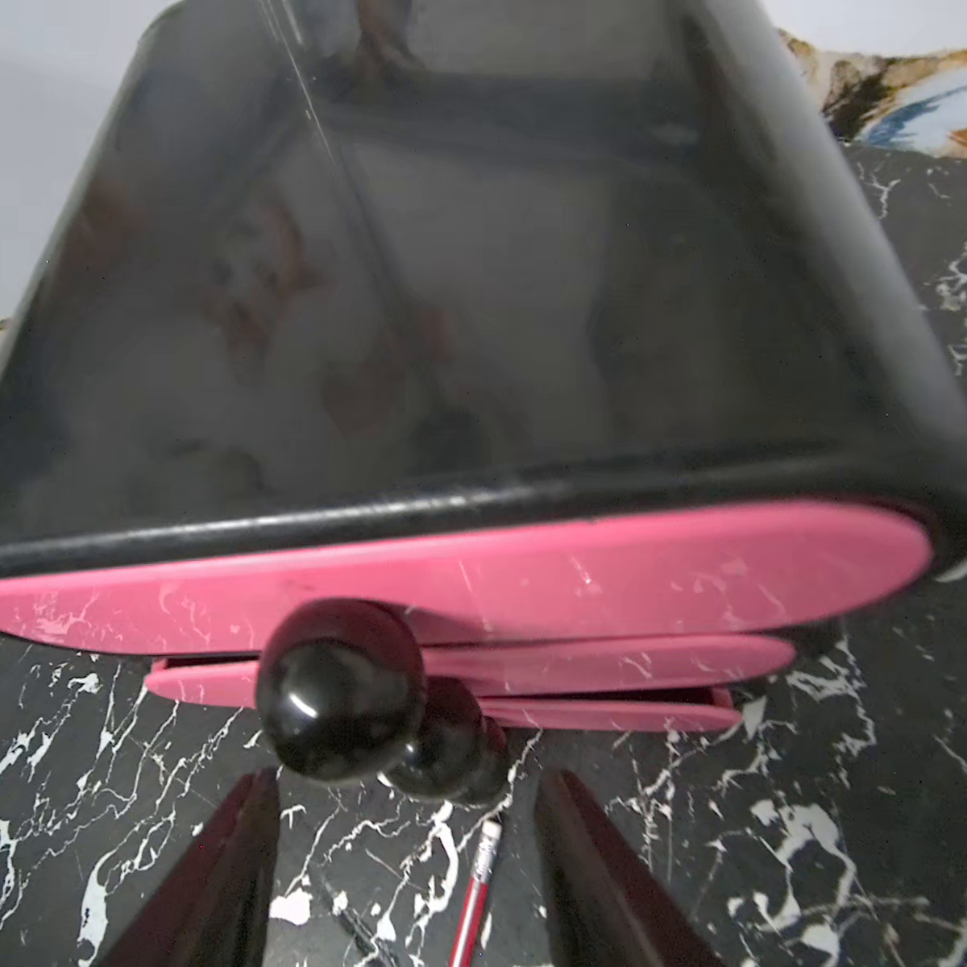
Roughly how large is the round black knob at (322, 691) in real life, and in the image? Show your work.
True size ≈ 2.9 cm
Edge pixels: (255, 691), (425, 691)
Size in the image = 425 − 255 = 170 px
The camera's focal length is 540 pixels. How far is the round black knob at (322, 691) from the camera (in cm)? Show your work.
Distance = focal length × true size ÷ size in the image = 540 × 2.9 ÷ 170 = 9.2 cm
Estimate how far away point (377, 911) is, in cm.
21.4
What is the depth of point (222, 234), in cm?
11.5
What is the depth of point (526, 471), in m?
0.070
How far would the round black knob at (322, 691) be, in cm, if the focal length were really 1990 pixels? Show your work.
Distance = focal length × true size ÷ size in the image = 1990 × 2.9 ÷ 170 = 33.9 cm
